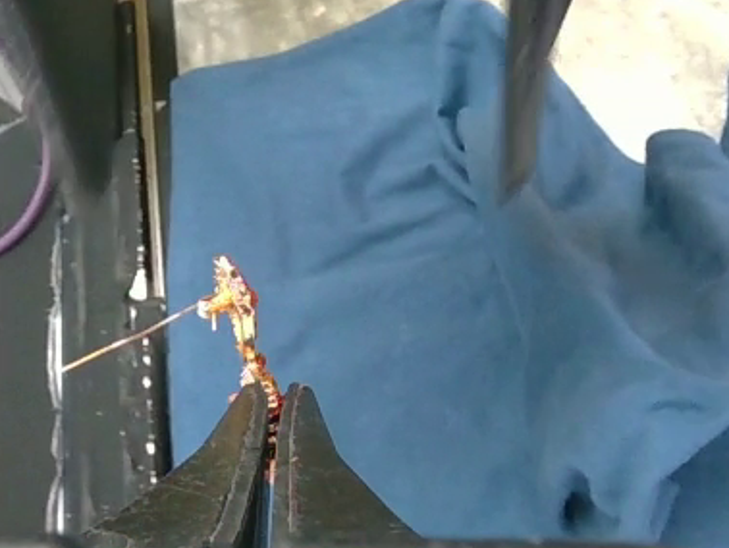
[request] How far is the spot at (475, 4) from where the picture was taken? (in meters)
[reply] approx. 0.395 meters
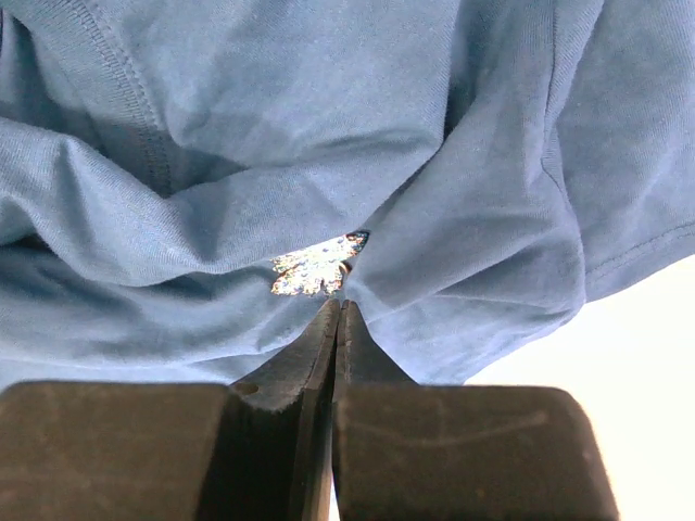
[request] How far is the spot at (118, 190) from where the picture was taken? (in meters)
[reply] approx. 0.121 meters
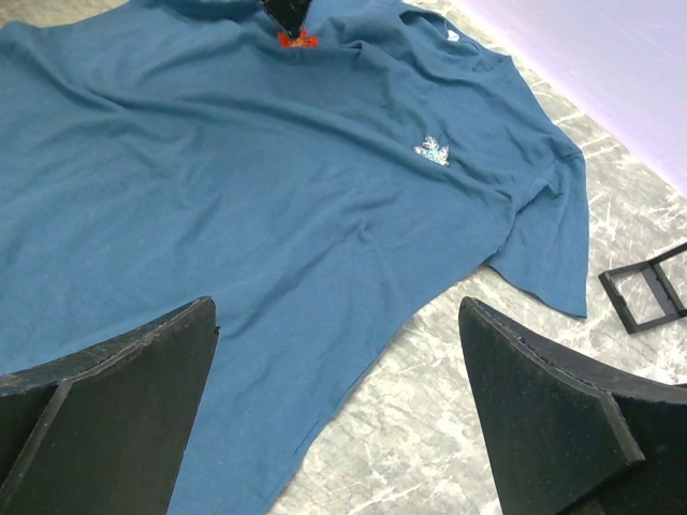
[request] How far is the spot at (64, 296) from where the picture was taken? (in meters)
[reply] approx. 0.326 meters
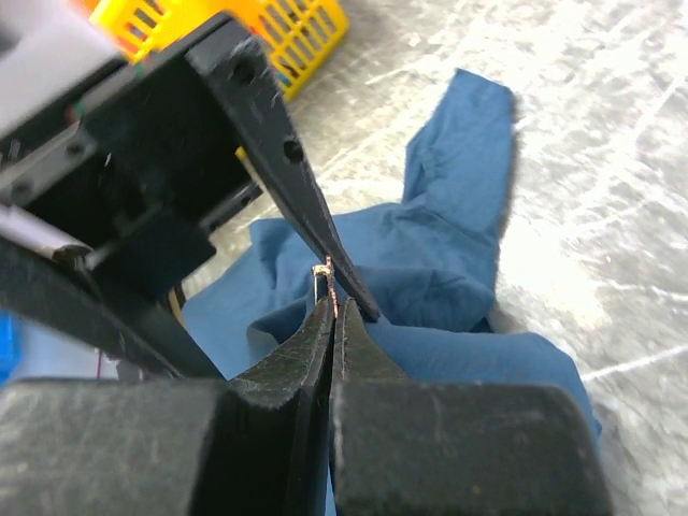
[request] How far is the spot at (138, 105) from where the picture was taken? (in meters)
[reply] approx. 0.130 meters
